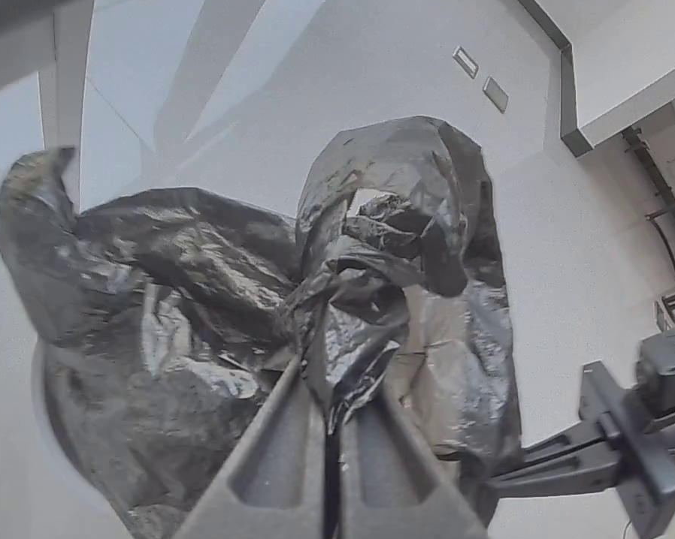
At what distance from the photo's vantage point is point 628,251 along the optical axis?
167.0cm

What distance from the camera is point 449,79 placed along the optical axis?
1135mm

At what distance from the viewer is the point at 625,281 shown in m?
1.528

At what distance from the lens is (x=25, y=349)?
41.0 centimetres

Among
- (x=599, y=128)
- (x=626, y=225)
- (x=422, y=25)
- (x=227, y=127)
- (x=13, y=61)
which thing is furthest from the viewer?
(x=626, y=225)

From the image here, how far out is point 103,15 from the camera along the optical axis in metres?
0.530

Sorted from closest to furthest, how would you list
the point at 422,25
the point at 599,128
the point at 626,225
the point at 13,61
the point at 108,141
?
the point at 13,61
the point at 108,141
the point at 422,25
the point at 599,128
the point at 626,225

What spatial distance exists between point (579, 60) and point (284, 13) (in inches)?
80.39

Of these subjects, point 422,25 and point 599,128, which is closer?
point 422,25

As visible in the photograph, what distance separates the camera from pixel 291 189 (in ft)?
2.265

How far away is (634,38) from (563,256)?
1.366m

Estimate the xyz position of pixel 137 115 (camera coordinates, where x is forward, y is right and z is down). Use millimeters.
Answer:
(547, -328, -234)

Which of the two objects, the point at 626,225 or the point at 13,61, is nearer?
the point at 13,61

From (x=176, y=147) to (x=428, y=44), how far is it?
967mm

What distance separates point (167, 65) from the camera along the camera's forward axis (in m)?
0.594

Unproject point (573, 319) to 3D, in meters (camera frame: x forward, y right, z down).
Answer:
(1.143, 0.729, 0.189)

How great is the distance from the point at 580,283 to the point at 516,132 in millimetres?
582

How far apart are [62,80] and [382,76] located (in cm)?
88.6

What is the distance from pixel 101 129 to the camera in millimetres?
509

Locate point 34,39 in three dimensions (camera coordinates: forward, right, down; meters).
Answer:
(0.147, -0.164, -0.111)

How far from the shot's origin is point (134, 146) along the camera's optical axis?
0.538 m

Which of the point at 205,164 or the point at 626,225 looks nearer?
the point at 205,164

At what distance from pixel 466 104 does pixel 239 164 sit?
2.764 ft
